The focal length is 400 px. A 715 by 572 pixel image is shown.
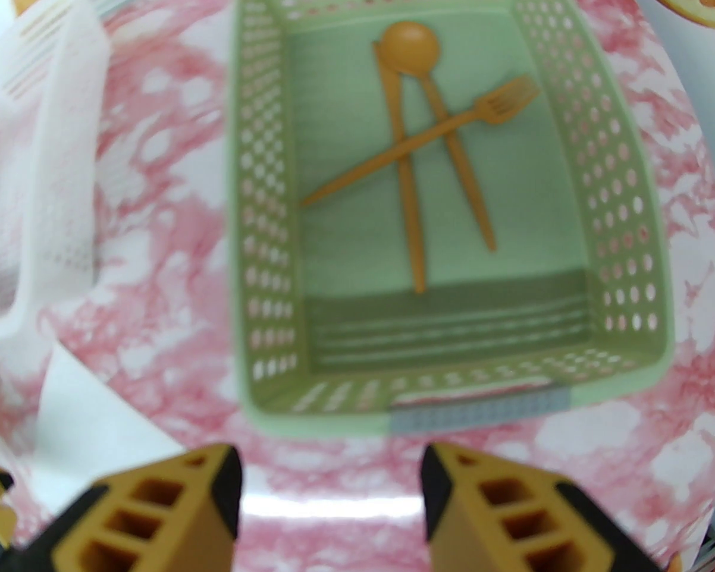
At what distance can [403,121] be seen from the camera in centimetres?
24.9

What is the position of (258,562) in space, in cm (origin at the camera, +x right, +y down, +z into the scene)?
(-7.1, 21.5, 23.8)

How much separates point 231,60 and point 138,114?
166mm

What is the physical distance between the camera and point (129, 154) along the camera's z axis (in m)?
0.282

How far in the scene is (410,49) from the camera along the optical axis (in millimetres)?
237

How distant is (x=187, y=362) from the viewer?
0.847ft

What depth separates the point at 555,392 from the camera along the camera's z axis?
14.7 cm

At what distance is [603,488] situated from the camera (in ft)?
0.694

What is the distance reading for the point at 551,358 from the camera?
215mm

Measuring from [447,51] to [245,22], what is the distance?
0.484 feet

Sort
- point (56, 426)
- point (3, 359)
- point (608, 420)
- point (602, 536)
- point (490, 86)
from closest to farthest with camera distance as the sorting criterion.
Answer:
point (602, 536)
point (608, 420)
point (490, 86)
point (56, 426)
point (3, 359)

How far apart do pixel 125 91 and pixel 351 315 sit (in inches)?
11.76

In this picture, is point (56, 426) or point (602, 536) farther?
point (56, 426)

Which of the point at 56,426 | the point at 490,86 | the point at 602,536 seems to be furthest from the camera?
the point at 56,426

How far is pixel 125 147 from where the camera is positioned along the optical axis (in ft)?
0.932

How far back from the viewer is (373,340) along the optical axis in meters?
0.240

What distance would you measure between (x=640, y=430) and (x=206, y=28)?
49.2cm

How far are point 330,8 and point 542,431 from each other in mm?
336

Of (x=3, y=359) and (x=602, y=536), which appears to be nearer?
(x=602, y=536)

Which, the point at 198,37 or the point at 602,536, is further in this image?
the point at 198,37

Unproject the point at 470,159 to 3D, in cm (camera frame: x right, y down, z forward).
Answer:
(7.4, -8.1, 24.2)

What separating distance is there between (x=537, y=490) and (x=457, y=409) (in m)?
0.090

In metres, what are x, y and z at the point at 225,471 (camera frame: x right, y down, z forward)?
(-0.029, 0.042, 0.078)
